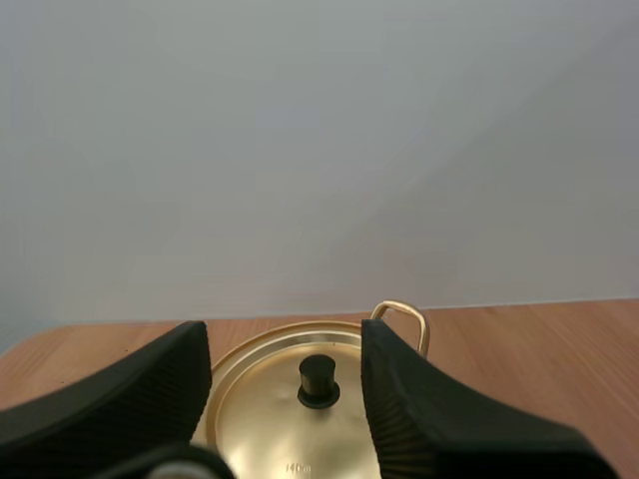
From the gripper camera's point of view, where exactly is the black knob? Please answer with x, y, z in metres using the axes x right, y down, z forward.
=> (-0.005, 0.097, 0.242)
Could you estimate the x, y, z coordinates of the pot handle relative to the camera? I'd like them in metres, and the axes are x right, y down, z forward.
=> (0.054, 0.053, 0.313)
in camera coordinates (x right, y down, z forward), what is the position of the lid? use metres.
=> (-0.026, 0.110, 0.238)
